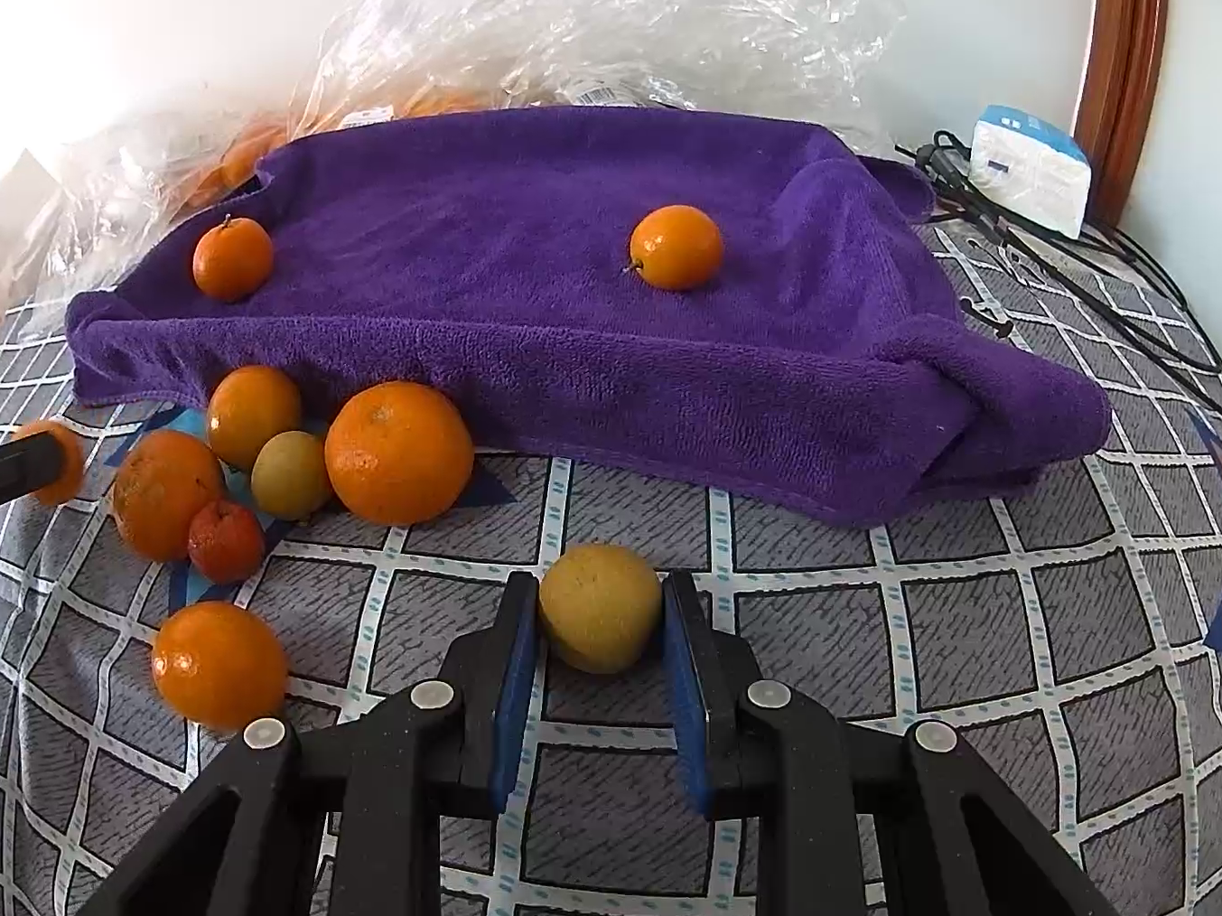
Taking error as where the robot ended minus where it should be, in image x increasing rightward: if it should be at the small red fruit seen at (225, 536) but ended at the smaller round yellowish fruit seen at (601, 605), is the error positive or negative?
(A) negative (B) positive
(B)
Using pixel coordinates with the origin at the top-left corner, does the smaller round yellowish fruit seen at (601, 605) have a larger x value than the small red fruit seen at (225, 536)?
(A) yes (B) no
(A)
